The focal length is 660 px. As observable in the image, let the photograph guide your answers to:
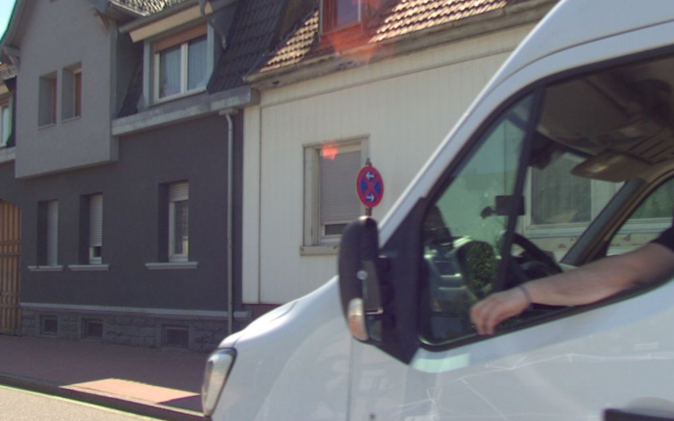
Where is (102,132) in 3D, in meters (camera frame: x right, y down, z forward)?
(-4.89, -1.56, 13.54)

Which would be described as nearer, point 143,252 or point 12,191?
point 143,252

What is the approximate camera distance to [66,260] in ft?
47.4

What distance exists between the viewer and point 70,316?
1426 cm

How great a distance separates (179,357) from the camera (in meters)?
11.4

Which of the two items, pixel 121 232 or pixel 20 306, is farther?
pixel 20 306

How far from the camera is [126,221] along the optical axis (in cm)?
1319

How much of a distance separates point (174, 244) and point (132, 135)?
234 cm

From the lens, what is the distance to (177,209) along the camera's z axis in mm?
12838

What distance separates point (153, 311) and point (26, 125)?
244 inches

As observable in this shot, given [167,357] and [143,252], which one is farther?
[143,252]

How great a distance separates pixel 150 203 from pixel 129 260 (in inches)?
49.9

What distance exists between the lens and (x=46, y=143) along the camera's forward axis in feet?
48.5

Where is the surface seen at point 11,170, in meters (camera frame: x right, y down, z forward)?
(-8.19, -0.98, 16.17)

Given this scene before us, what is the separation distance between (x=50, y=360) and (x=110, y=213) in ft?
10.9

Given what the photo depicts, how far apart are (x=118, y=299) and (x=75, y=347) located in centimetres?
143

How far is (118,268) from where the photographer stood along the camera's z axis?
1323 cm

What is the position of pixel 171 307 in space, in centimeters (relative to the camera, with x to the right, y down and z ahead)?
(-312, 177, 1210)

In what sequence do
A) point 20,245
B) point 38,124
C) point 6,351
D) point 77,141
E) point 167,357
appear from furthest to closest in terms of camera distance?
point 20,245
point 38,124
point 77,141
point 6,351
point 167,357

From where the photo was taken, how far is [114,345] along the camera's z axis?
13255mm

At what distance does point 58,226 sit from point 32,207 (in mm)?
1307

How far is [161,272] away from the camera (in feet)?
40.7

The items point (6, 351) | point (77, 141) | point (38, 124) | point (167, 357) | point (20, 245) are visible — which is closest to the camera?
point (167, 357)
